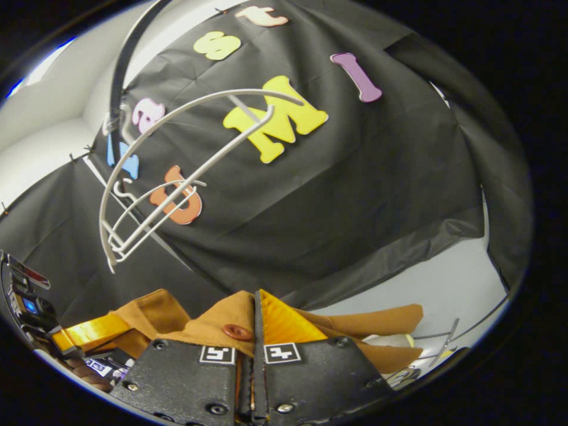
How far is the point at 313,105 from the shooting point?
23.53 inches

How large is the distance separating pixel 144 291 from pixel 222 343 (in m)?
1.096

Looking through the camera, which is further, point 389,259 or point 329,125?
point 389,259

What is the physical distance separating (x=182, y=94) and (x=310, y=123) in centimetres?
55.7

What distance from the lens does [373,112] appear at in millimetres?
601

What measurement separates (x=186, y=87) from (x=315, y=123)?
56.8 centimetres

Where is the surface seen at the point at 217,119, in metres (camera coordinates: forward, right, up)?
(0.625, -0.242, 0.421)

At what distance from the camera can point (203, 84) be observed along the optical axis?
55.6 cm

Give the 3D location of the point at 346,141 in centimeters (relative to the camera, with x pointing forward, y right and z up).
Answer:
(66.2, 25.2, 30.9)

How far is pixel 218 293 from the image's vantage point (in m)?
0.977

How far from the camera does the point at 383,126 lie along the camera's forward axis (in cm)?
63.1

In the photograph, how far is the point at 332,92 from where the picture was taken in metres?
0.569

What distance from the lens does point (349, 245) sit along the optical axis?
935mm

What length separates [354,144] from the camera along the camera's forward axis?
669 mm

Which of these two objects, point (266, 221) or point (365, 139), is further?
point (266, 221)

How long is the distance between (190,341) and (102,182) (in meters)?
1.187

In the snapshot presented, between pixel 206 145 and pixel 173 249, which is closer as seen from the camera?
pixel 206 145

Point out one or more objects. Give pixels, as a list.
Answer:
- brown button [236, 332]
